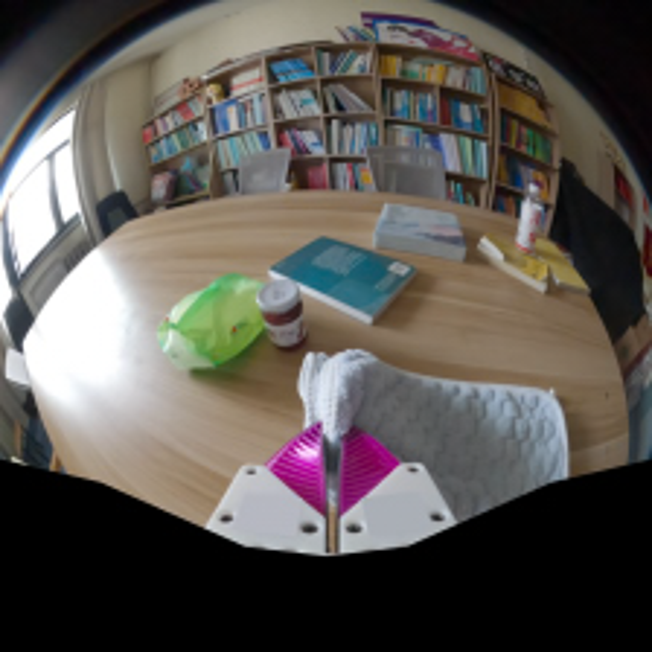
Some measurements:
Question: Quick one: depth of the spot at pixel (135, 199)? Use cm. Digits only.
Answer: 197.0

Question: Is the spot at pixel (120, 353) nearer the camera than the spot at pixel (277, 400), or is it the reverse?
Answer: spot at pixel (277, 400)

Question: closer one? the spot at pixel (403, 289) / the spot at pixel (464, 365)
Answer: spot at pixel (464, 365)

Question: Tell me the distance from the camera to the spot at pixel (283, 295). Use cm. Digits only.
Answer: 31.8

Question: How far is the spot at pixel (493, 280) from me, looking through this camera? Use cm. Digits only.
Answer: 45.6

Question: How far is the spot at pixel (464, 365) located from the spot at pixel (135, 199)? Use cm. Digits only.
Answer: 324.7

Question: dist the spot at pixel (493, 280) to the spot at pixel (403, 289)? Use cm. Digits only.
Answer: 22.0

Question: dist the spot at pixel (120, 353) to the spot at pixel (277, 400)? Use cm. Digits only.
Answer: 37.3

